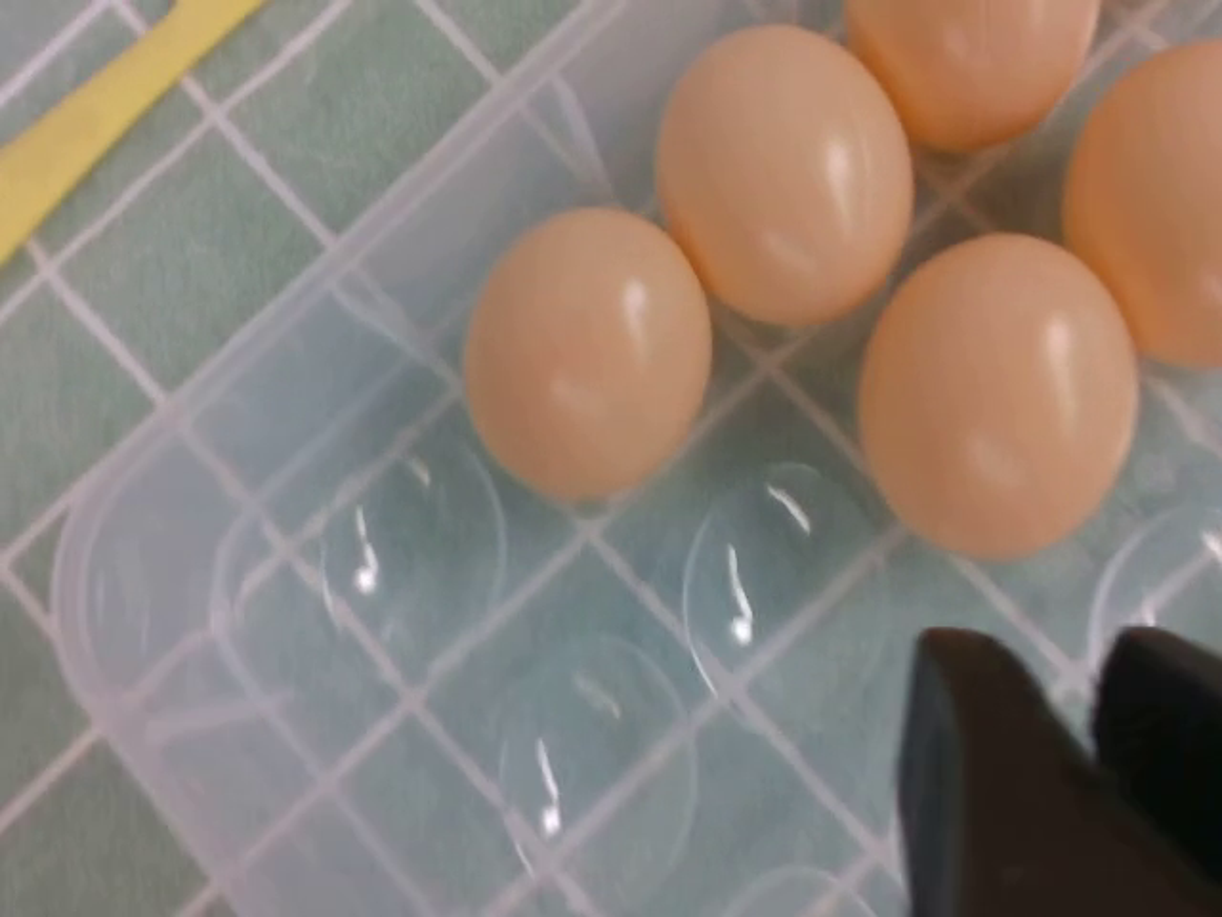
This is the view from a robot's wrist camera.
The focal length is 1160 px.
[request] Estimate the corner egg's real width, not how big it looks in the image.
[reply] 4.1 centimeters or so.
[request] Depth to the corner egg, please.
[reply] 18.0 centimeters, roughly.
